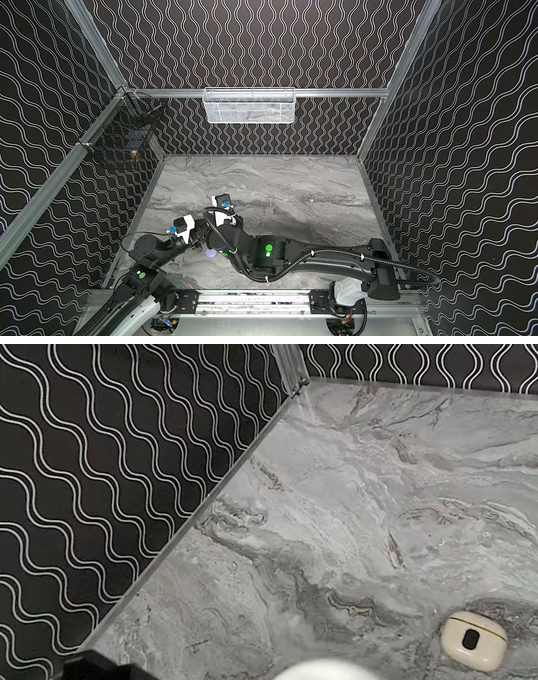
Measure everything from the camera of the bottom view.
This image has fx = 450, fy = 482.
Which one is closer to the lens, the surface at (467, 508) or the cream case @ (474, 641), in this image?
the cream case @ (474, 641)
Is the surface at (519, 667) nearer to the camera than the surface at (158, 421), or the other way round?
the surface at (519, 667)
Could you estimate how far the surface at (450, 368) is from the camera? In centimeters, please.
approx. 69.4 cm
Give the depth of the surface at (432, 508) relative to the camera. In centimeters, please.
approx. 54.5 cm
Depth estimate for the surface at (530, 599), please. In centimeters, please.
approx. 43.6 cm
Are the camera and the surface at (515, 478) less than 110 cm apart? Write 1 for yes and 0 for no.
1
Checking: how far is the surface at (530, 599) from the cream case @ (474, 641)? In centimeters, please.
approx. 8.2 cm
